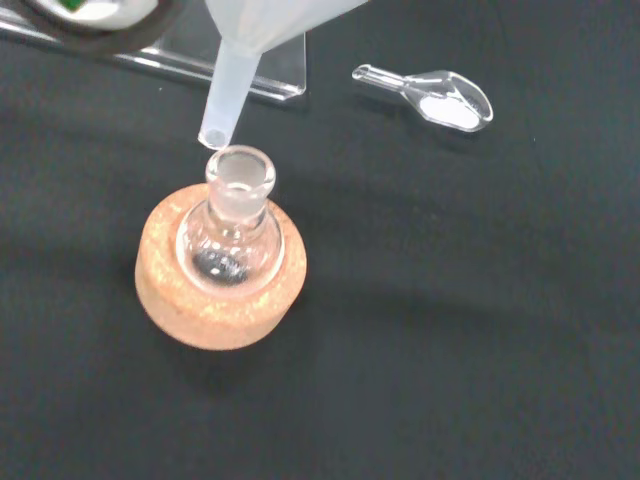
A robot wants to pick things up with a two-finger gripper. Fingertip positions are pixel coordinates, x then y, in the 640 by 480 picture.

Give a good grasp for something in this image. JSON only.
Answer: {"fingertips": [[426, 67], [442, 132]]}

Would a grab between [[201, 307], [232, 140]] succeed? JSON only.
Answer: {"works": true}

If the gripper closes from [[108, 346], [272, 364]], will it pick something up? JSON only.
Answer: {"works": false, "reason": "slips"}

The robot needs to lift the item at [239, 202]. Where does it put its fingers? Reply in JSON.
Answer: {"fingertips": [[146, 184], [307, 241]]}

